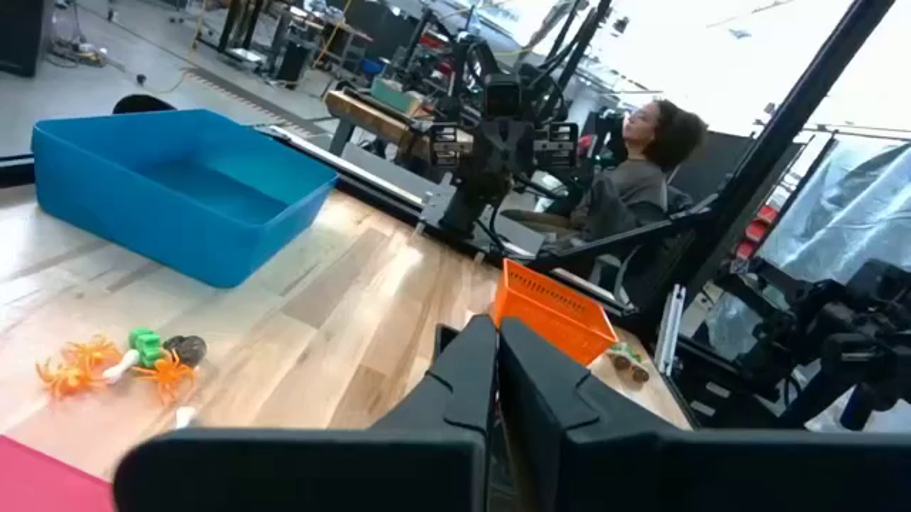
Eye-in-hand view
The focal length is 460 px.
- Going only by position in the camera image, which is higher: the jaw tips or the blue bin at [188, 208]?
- the blue bin at [188, 208]
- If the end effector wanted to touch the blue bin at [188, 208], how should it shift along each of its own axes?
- left 0.226 meters / down 0.031 meters / forward 0.260 meters
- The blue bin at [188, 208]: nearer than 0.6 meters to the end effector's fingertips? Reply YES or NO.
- YES
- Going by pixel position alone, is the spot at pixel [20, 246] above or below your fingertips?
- above
